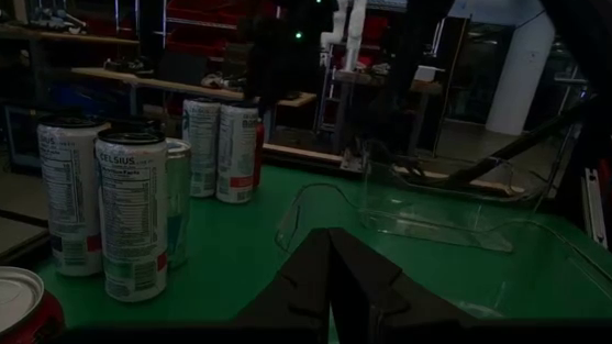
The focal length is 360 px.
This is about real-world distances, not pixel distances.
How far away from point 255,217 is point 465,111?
4836mm

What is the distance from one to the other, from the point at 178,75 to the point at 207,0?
1221 millimetres

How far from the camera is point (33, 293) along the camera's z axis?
0.16 metres

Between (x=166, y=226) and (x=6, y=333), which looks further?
(x=166, y=226)

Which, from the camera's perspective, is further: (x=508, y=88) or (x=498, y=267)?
(x=508, y=88)

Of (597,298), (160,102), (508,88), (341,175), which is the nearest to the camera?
(597,298)

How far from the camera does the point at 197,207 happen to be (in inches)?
21.28

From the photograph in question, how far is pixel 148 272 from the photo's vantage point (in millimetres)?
323

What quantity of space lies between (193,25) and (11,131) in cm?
180.8

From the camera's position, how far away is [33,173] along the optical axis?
249.8cm

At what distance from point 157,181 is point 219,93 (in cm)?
224.5

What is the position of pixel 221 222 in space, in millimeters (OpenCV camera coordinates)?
(-122, 73, 505)

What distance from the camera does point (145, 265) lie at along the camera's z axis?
0.32 m

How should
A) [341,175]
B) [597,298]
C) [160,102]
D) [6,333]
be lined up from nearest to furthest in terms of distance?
1. [6,333]
2. [597,298]
3. [341,175]
4. [160,102]

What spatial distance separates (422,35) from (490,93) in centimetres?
461.6

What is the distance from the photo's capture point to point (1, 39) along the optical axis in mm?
2882

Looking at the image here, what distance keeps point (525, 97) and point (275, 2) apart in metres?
4.95

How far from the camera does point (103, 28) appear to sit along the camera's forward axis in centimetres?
369.1

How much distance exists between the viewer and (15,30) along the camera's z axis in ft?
8.82

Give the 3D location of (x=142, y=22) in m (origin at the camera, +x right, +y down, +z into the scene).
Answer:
(-1.720, -1.566, 3.690)

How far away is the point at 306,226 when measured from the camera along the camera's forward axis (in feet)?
1.71

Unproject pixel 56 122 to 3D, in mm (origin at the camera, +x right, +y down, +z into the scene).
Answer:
(-225, -45, 311)

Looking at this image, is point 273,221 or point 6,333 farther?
point 273,221
